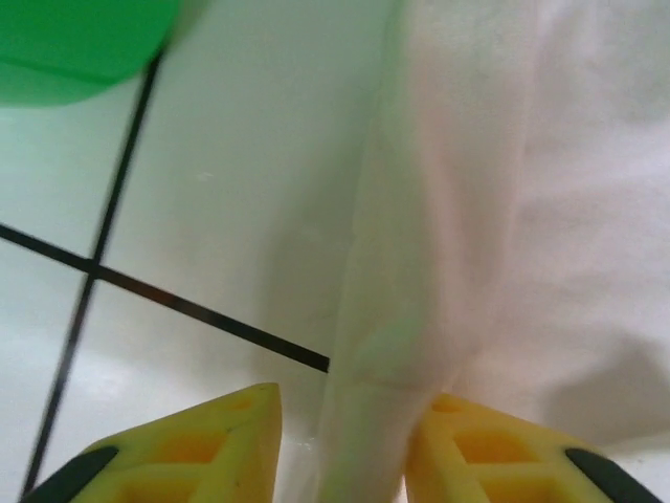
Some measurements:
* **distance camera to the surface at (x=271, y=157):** 0.102 metres
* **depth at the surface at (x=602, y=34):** 0.090 metres
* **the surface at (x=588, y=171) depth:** 0.093 metres
